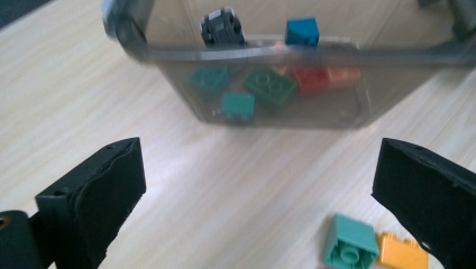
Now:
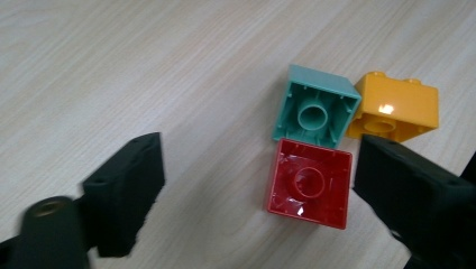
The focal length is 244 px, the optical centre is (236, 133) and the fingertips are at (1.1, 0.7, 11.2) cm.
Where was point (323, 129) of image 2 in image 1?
[357, 259]
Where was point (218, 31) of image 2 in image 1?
[289, 178]
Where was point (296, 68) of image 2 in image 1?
[340, 219]
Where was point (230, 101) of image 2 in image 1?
[297, 229]
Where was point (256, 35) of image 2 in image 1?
[312, 182]
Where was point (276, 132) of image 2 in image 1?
[327, 261]
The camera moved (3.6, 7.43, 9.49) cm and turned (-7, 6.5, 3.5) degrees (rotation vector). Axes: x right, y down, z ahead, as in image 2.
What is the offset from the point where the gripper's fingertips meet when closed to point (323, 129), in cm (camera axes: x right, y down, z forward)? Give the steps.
Match in image 1: (357, 259)
Lens distortion: small
With the camera's turn undone = (357, 259) rotated by (7, -6.5, -3.5) degrees = (325, 212)
Disparity in y = 212 - 129 = 83 px
Pixels from centre = 212 - 133 = 79 px
Depth = (focal length * move down - pixels from centre * move ahead) / disparity = (244 * 7.43 - 79 * 9.49) / 83 = (1812.92 - 749.71) / 83 = 1063.21 / 83 = 12.8 cm
Right of the camera = (x - centre x) * depth / focal length = (323 - 236) * 12.8 / 244 = 4.6 cm
Down from the camera = (y - centre y) * depth / focal length = (129 - 133) * 12.8 / 244 = -0.2 cm
From the fingertips = (right, down, depth) - fingertips = (4.6, -0.2, 12.8) - (1.1, 0.7, 11.2) = (3.5, -0.9, 1.6) cm
Between the fingers? no
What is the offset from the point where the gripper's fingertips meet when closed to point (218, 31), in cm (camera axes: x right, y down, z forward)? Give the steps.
Match in image 1: (289, 178)
Lens distortion: small
With the camera's turn undone = (289, 178) rotated by (7, -6.5, -3.5) degrees = (262, 145)
Disparity in y = 145 - 31 = 114 px
Pixels from centre = 145 - 133 = 12 px
Depth = (focal length * move down - pixels from centre * move ahead) / disparity = (244 * 7.43 - 12 * 9.49) / 114 = (1812.92 - 113.88) / 114 = 1699.04 / 114 = 14.9 cm
Right of the camera = (x - centre x) * depth / focal length = (218 - 236) * 14.9 / 244 = -1.1 cm
Down from the camera = (y - centre y) * depth / focal length = (31 - 133) * 14.9 / 244 = -6.2 cm
From the fingertips = (right, down, depth) - fingertips = (-1.1, -6.2, 14.9) - (1.1, 0.7, 11.2) = (-2.2, -6.9, 3.7) cm
Between the fingers? no
